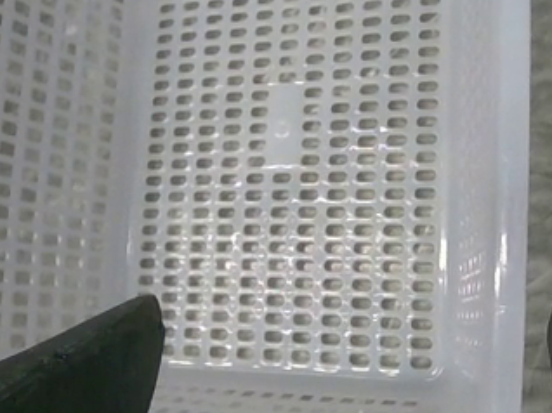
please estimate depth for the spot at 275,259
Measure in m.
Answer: 0.373m
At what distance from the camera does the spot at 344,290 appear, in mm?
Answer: 355mm
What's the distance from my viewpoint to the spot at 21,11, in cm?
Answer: 36.5cm
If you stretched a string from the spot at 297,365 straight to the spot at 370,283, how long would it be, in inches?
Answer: 2.3in
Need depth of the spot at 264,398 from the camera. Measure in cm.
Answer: 34.7cm
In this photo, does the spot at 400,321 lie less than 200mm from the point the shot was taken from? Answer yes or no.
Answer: no
